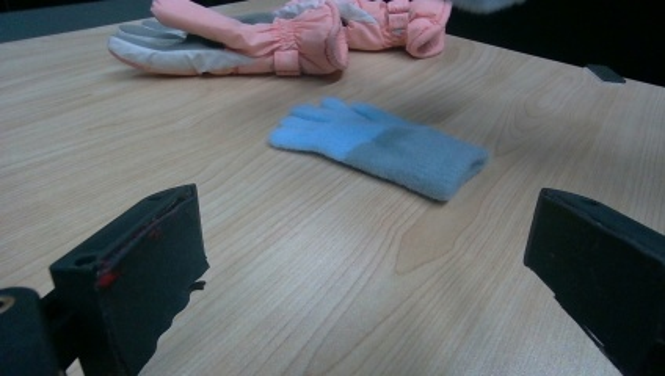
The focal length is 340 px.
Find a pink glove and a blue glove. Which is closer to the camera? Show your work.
Pink glove: at (294, 46), depth ≈ 29.6 cm
Blue glove: at (396, 149), depth ≈ 20.6 cm
Depths: 20.6 < 29.6
Answer: blue glove
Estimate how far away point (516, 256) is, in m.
0.16
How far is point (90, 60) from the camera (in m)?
0.34
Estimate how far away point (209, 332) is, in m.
0.13
